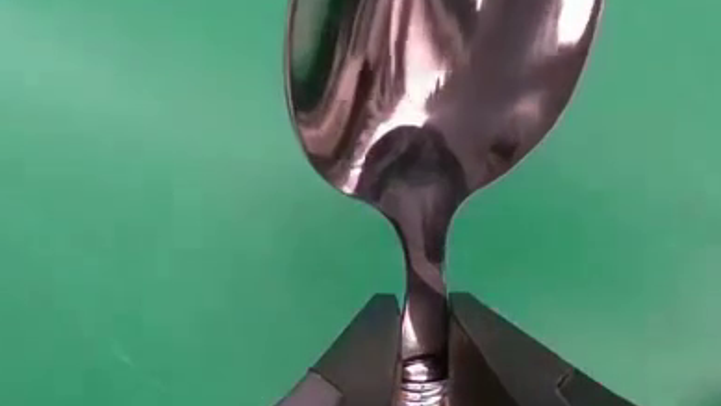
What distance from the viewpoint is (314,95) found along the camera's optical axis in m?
0.090

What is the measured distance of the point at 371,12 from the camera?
0.087m

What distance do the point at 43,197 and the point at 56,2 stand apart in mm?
64

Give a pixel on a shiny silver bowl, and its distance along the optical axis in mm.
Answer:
(449,30), 89 mm

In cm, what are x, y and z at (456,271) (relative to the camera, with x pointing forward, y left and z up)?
(18.0, -2.9, -2.1)

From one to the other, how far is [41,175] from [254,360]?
0.314ft

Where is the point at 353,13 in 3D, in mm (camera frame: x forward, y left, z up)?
(87, 1, 27)

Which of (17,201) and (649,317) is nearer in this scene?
(649,317)

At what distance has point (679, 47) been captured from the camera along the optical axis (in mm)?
163

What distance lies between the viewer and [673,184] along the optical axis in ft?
0.543

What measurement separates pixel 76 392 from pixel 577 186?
18.0 cm

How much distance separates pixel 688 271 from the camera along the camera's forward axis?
16.6 cm

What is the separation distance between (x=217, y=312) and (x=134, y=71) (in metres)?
0.082

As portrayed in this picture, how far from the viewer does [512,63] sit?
9.1cm

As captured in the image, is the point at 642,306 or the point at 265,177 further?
the point at 265,177

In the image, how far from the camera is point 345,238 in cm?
18.6

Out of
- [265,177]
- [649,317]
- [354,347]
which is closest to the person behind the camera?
[354,347]

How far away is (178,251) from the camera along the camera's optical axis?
198 mm
